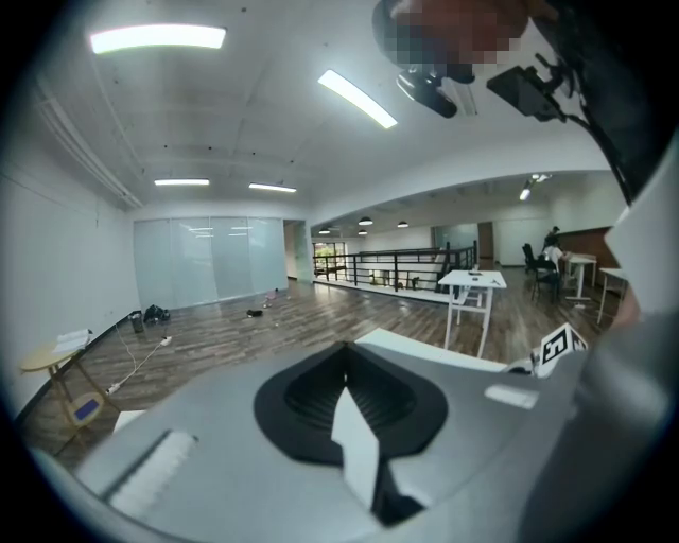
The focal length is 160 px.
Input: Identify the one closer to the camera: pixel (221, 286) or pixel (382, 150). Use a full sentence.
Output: Between pixel (221, 286) and pixel (382, 150), the one closer to the camera is pixel (382, 150).
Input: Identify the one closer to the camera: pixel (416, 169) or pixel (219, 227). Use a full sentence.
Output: Between pixel (416, 169) and pixel (219, 227), the one closer to the camera is pixel (416, 169).
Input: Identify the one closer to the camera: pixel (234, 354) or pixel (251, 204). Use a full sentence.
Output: Between pixel (234, 354) and pixel (251, 204), the one closer to the camera is pixel (234, 354).
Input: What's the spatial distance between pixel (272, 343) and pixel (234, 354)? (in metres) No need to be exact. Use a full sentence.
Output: Pixel (234, 354) lies at a distance from pixel (272, 343) of about 0.4 m.
